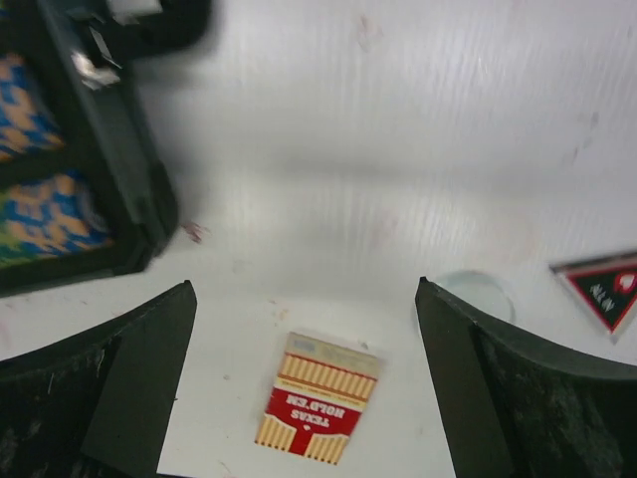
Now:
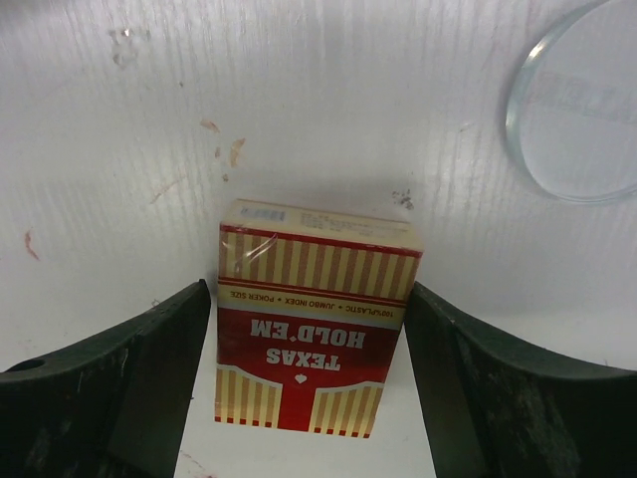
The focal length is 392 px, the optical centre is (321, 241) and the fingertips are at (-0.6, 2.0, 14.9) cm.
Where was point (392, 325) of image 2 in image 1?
[359, 409]
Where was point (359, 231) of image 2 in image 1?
[350, 362]
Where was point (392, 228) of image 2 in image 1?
[365, 362]
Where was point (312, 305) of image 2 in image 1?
[320, 393]
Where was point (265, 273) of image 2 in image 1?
[301, 375]
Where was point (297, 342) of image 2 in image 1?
[309, 409]
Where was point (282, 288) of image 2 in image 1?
[307, 383]
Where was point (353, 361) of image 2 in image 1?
[336, 423]
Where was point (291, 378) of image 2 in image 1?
[301, 427]
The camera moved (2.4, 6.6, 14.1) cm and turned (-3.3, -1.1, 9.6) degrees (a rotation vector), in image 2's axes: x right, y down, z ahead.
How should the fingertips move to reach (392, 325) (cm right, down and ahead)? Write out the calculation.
Same point in image 1: (359, 409)
Lens distortion: small
With the camera's turn undone = (359, 409) rotated by (3.3, 1.1, -9.6) degrees = (391, 374)
Parallax in y = 374 − 325 = 49 px
Pixels from centre = 374 − 241 = 133 px
Depth = (focal length × move down − pixels from centre × move ahead) / parallax = (392 × 6.6 − 133 × 14.1) / 49 = (2587.2 − 1875.3) / 49 = 711.9 / 49 = 14.5 cm
Right of the camera = (x − centre x) × depth / focal length = (392 − 321) × 14.5 / 392 = 2.6 cm
Down from the camera = (y − centre y) × depth / focal length = (325 − 241) × 14.5 / 392 = 3.1 cm
From the fingertips = (right, down, depth) − fingertips = (2.6, 3.1, 14.5) − (-0.6, 2.0, 14.9) = (3.2, 1.1, -0.4) cm
Between the fingers? maybe
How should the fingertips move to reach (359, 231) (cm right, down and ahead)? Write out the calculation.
Same point in image 1: (350, 362)
Lens distortion: small
With the camera's turn undone = (350, 362) rotated by (3.3, 1.1, -9.6) degrees = (375, 331)
Parallax in y = 331 − 231 = 100 px
Pixels from centre = 331 − 241 = 90 px
Depth = (focal length × move down − pixels from centre × move ahead) / parallax = (392 × 6.6 − 90 × 14.1) / 100 = (2587.2 − 1269) / 100 = 1318.2 / 100 = 13.2 cm
Right of the camera = (x − centre x) × depth / focal length = (359 − 321) × 13.2 / 392 = 1.3 cm
Down from the camera = (y − centre y) × depth / focal length = (231 − 241) × 13.2 / 392 = -0.3 cm
From the fingertips = (right, down, depth) − fingertips = (1.3, -0.3, 13.2) − (-0.6, 2.0, 14.9) = (1.9, -2.3, -1.7) cm
Between the fingers? no
